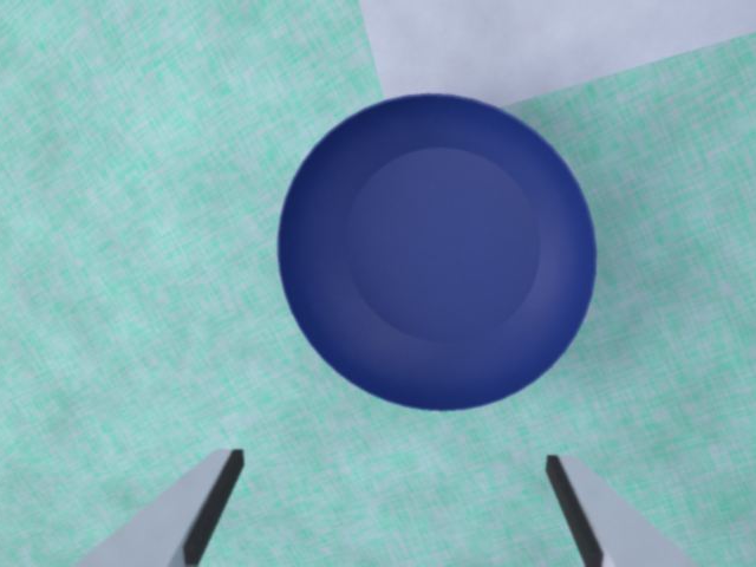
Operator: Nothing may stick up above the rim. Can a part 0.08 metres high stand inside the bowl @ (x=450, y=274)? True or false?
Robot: False.
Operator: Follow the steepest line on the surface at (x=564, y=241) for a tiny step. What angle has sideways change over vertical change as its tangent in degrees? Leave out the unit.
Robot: 46
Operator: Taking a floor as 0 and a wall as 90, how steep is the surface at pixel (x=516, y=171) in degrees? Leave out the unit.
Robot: 36
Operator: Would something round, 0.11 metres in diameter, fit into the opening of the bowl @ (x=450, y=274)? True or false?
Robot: True.
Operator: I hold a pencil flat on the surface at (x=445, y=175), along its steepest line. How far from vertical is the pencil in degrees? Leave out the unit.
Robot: 90
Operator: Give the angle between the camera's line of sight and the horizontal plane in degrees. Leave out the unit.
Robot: 68
